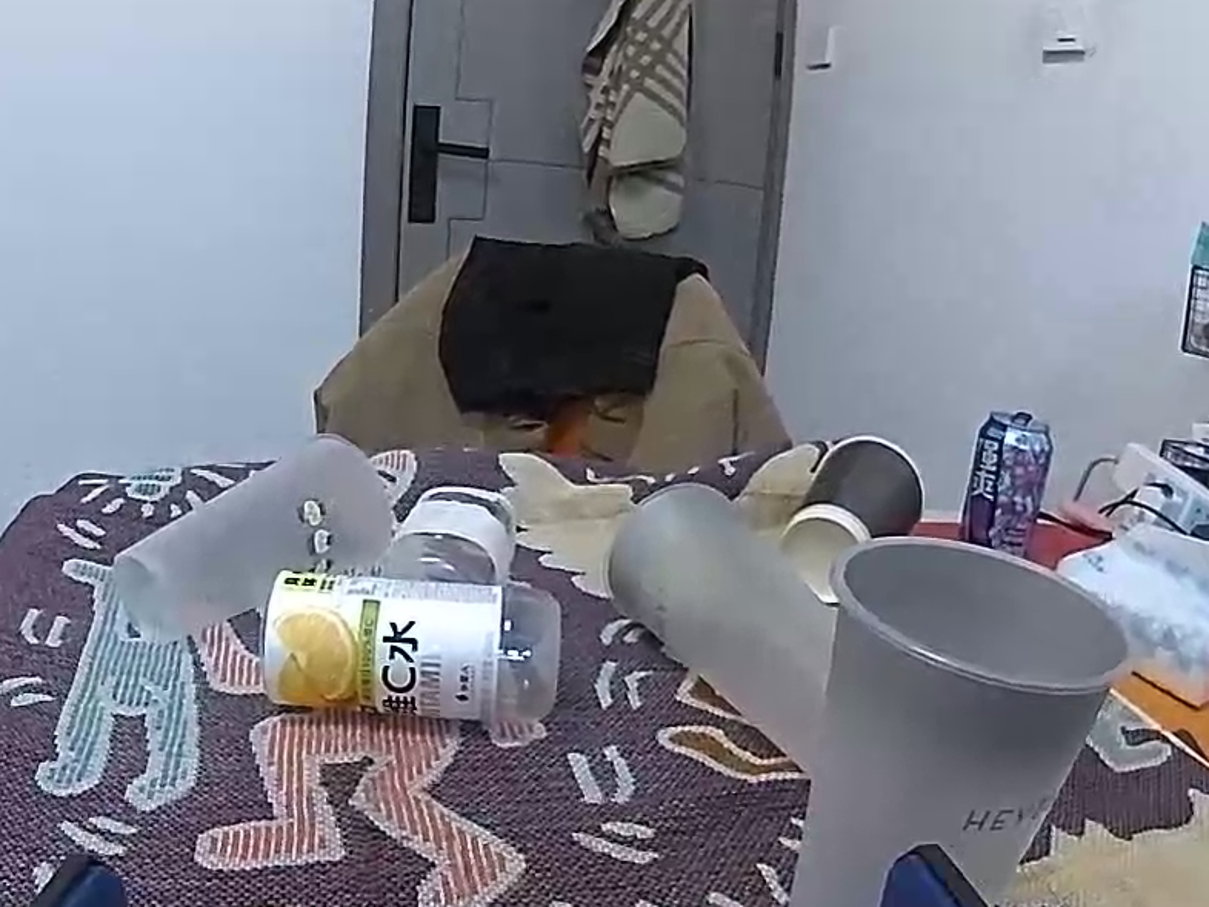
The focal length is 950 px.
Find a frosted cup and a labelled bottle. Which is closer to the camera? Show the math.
Frosted cup: at (317, 508), depth ≈ 53.0 cm
Labelled bottle: at (343, 640), depth ≈ 41.0 cm
Depths: 41.0 < 53.0
Answer: labelled bottle
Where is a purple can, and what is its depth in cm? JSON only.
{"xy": [1009, 466], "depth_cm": 67.0}
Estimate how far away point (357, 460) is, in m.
0.55
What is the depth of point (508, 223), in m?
1.81
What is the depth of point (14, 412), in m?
1.73
